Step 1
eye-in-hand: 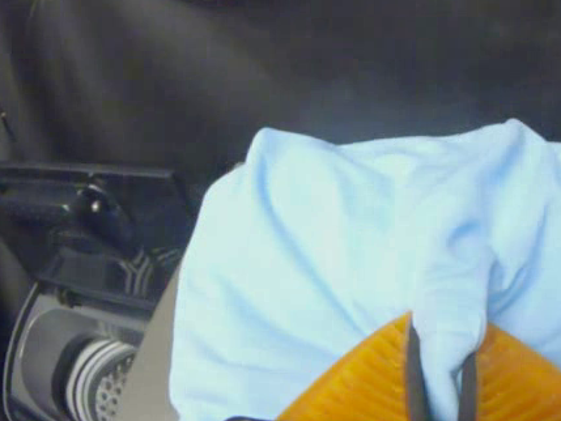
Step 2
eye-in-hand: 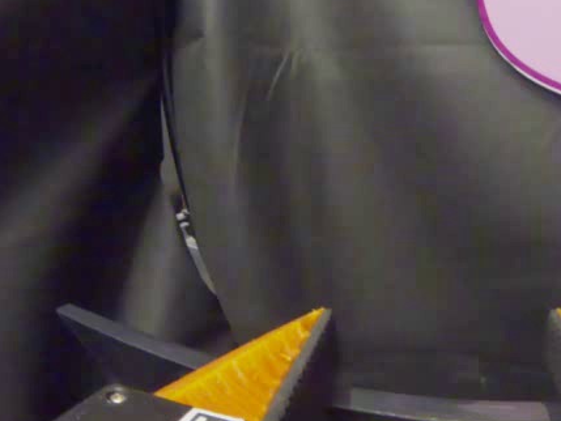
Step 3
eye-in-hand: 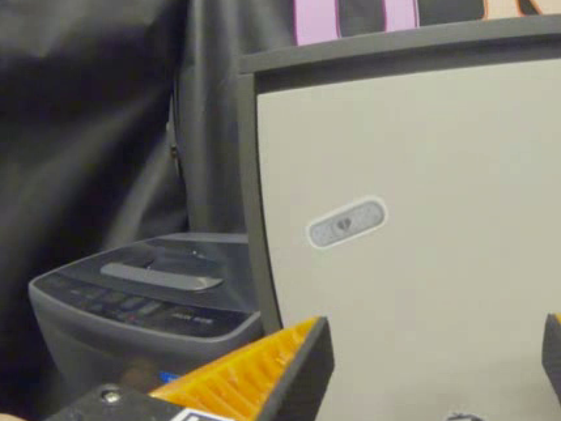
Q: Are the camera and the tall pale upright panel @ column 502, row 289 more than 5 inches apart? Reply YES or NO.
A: YES
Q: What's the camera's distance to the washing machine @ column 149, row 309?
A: 17.5 inches
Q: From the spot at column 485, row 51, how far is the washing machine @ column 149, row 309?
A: 16.6 inches
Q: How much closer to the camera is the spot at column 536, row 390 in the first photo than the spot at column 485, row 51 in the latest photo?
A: 4.5 inches
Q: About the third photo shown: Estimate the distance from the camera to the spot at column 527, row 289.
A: 8.5 inches
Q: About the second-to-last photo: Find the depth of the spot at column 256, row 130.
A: 14.8 inches
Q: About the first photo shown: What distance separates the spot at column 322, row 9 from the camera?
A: 14.6 inches
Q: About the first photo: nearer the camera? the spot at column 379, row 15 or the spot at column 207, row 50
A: The spot at column 379, row 15
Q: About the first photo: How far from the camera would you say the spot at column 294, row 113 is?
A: 18.7 inches
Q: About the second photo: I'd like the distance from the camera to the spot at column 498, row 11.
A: 9.6 inches
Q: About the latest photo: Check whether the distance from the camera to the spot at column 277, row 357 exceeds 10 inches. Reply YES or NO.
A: NO
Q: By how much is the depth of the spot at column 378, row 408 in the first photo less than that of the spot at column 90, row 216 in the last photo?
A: 26.9 inches
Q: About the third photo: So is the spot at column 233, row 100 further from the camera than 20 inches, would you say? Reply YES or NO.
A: YES
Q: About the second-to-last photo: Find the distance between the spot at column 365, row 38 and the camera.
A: 12.3 inches
